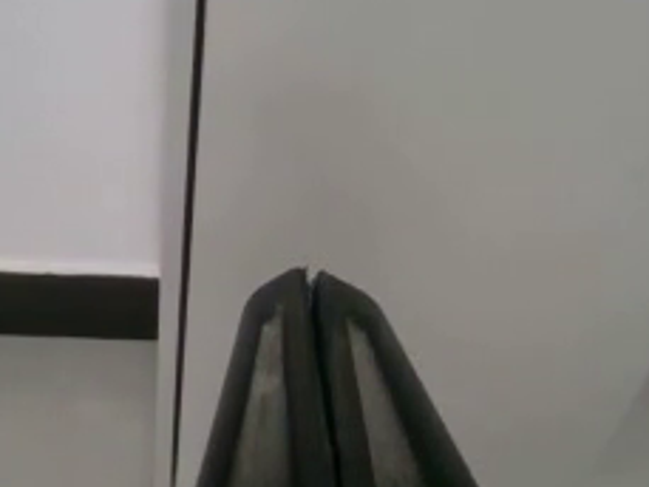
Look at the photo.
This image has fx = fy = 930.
Judge whether point (627, 52) lies more than 230 millimetres away from the camera. True or false? -> True.
If you measured from the camera, would point (517, 29) or point (449, 261) be closer? Reply in plain English. -> Point (517, 29) is closest.
Which is closest to the camera between point (35, 417) and point (599, 111)? Reply in plain English. -> Point (599, 111) is nearer the lens.
delta depth point (213, 259) vs point (341, 32)? Answer in mm. Reply in plain English. -> Something like 67 millimetres.
Give an estimate of the distance between point (35, 417) and point (627, 52). Answer in mm. Reply in plain English. -> I get 598 millimetres.
